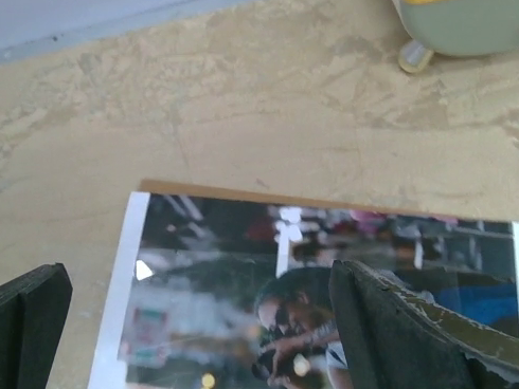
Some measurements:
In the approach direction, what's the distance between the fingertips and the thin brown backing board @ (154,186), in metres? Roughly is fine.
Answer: 0.17 m.
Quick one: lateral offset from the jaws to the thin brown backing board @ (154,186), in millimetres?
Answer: Left 48 mm.
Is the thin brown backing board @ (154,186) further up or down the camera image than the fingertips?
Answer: Up.
